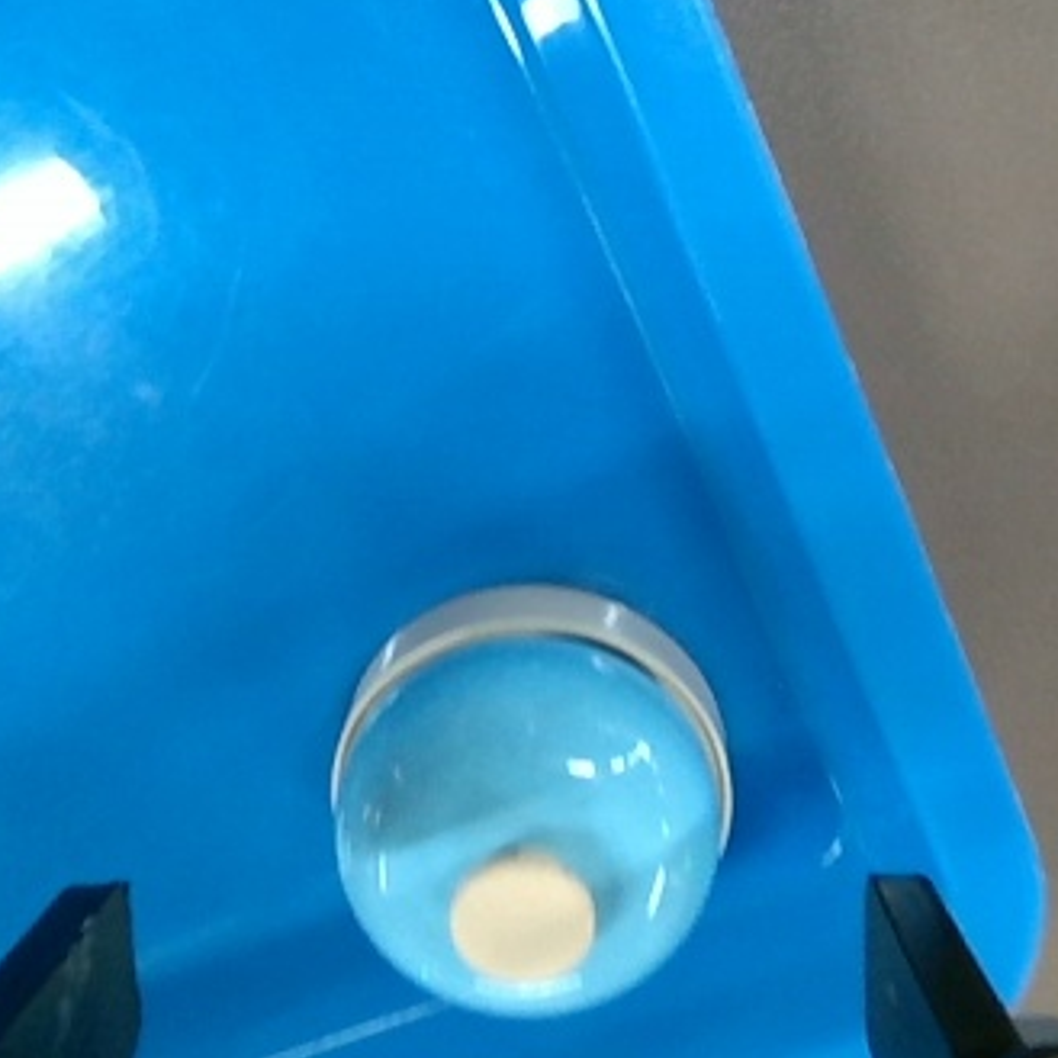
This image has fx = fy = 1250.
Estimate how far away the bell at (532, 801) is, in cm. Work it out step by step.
True size ≈ 6.3 cm
Edge pixels: (511, 585), (553, 1014)
Apparent size = sqrt((553 - 511)^2 + (1014 - 585)^2) = 431 px
Distance from the camera = focal length * true size / apparent size = 1250 * 6.3 / 431 = 18.3 cm
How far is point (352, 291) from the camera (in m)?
0.188
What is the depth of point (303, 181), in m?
0.184
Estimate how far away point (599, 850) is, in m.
0.176
